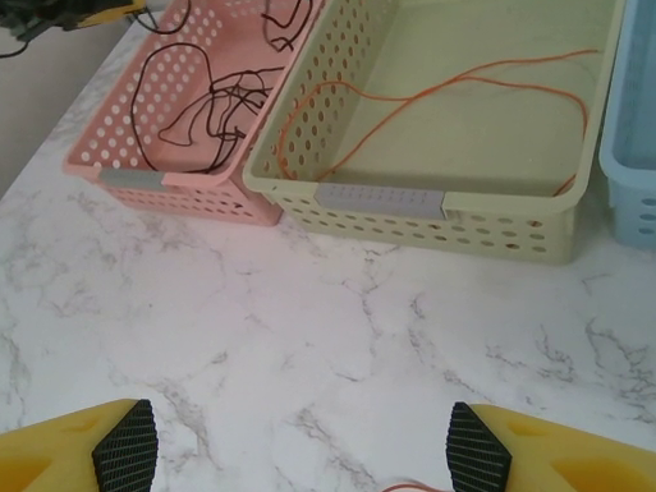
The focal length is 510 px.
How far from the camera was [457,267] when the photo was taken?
0.339 m

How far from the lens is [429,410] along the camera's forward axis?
0.300m

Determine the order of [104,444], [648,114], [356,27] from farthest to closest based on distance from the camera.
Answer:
[356,27]
[648,114]
[104,444]

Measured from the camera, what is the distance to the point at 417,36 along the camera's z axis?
465 millimetres

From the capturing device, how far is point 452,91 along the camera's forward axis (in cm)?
41.5

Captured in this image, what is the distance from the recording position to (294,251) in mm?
400

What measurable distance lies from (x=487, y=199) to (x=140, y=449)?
21.5 centimetres

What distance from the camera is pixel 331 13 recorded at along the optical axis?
409 millimetres

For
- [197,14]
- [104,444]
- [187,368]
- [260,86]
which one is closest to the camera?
[104,444]

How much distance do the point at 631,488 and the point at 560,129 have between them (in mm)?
332

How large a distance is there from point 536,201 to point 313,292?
0.177 metres

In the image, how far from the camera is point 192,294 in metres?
0.421

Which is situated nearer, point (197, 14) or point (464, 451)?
point (464, 451)

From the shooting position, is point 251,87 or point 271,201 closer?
point 271,201

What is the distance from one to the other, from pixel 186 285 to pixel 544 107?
12.38 inches

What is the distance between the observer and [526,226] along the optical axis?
0.276m

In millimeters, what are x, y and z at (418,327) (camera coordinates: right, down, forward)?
(58, 52, 328)

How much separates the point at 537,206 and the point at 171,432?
0.287 meters

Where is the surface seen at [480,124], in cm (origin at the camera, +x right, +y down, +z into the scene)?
(11.5, -9.2, 38.6)

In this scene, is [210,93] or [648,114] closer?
[648,114]

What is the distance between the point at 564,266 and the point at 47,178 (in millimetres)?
596

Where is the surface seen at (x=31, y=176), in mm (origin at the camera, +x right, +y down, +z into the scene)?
(-392, -91, 640)

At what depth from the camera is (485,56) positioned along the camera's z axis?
0.420m
